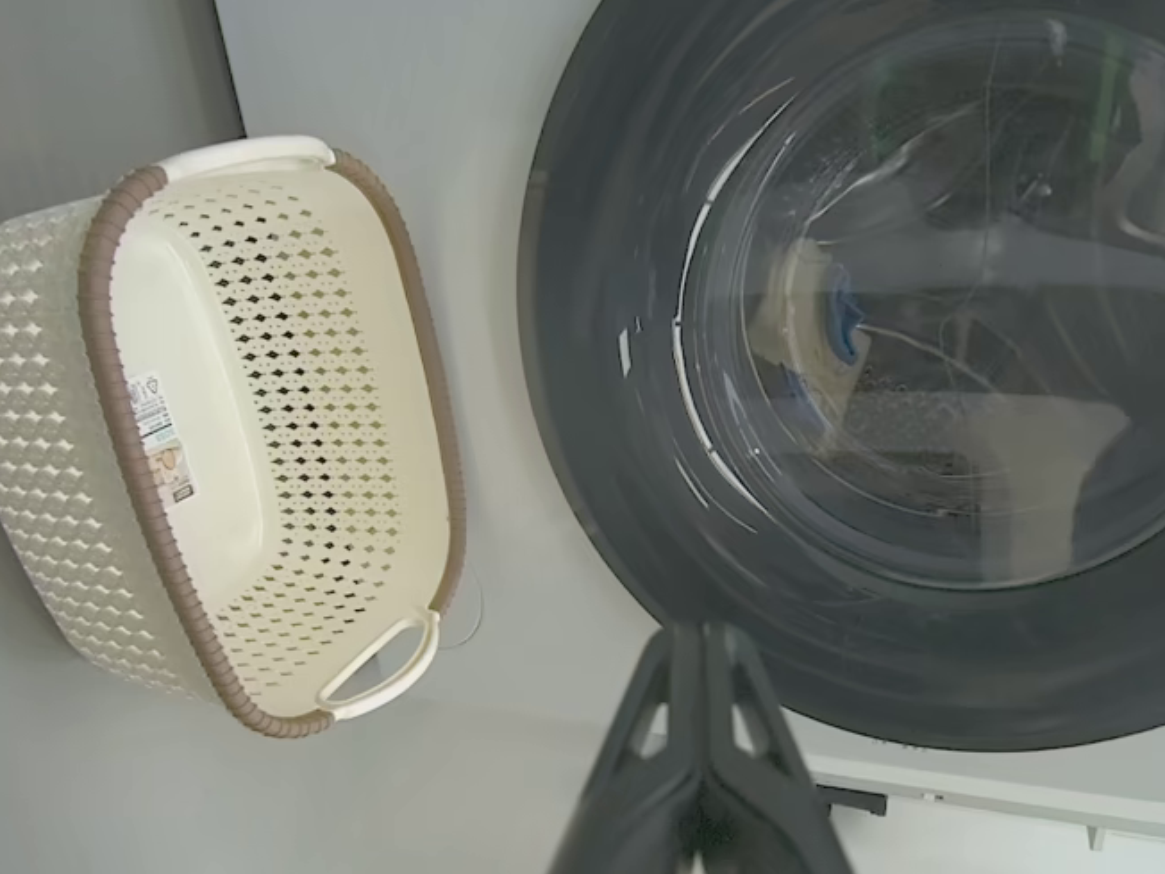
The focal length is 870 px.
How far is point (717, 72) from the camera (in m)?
0.43
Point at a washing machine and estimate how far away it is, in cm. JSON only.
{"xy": [1119, 288], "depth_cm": 45.8}
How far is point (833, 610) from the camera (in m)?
0.53
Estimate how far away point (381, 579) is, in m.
0.57
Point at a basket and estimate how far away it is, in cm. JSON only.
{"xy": [183, 324], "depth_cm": 52.5}
